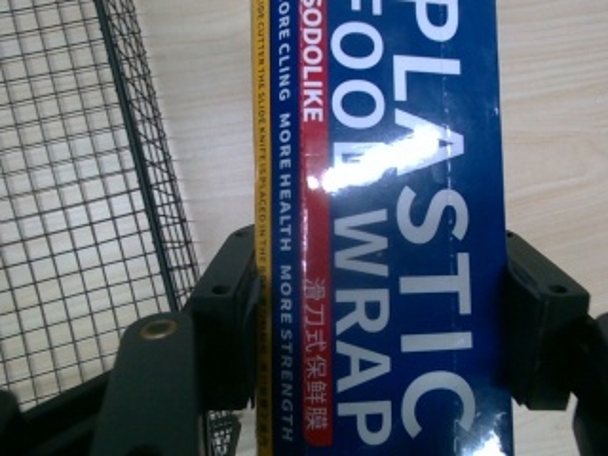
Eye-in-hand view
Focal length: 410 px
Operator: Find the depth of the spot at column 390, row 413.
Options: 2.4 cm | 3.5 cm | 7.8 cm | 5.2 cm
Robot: 7.8 cm
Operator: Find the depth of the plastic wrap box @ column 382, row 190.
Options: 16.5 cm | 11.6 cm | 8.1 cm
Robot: 8.1 cm
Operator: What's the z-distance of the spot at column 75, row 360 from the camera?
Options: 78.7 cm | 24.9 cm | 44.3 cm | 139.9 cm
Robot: 24.9 cm
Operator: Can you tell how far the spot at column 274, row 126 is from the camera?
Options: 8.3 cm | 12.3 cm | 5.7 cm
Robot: 8.3 cm
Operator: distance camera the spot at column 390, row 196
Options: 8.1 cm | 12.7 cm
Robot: 8.1 cm
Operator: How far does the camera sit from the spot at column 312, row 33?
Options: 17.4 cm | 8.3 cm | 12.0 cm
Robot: 8.3 cm
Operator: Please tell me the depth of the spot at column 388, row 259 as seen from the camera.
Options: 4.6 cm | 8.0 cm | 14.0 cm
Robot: 8.0 cm
